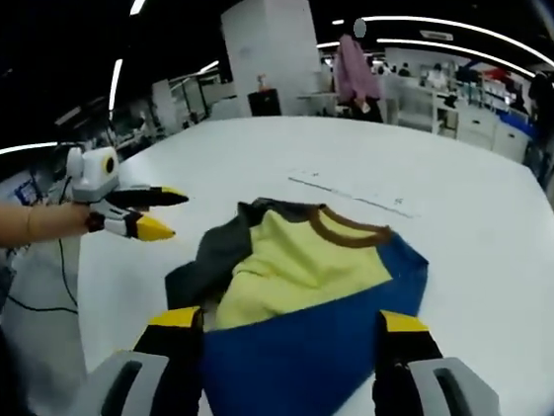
Report the point-to-point distance between pixel (158, 271) and pixel (335, 360). [centimeters] A rough figure will do. Number only.
31
Could you check if pixel (237, 233) is closer to the camera than 17 centimetres? (Y/N)
N
Tell me: pixel (245, 253) or pixel (158, 271), which is nearer the camera?
pixel (245, 253)
